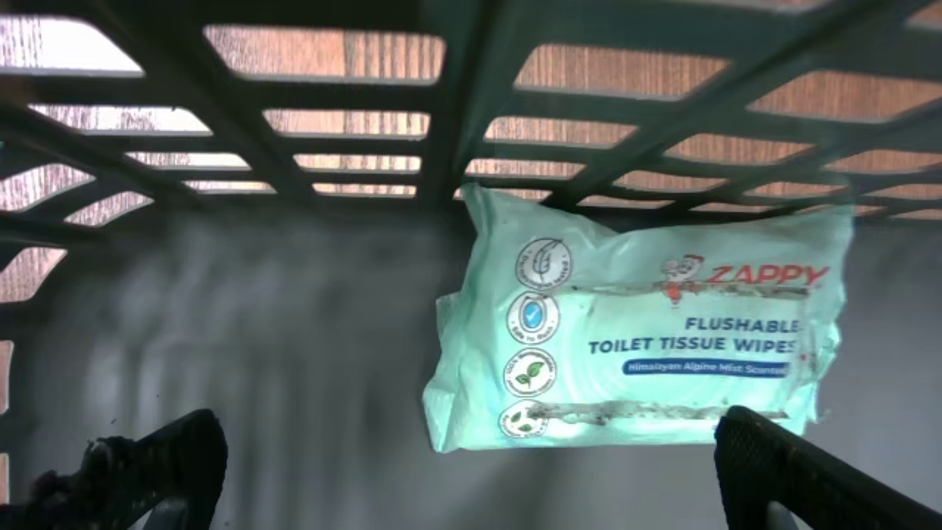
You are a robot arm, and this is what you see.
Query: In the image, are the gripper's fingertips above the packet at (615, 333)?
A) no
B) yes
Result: A)
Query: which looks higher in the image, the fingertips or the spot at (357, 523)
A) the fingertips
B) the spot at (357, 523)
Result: A)
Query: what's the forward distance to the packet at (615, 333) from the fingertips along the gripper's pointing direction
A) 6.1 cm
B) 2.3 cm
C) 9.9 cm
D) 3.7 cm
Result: D)
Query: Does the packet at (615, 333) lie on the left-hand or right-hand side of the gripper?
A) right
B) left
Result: A)
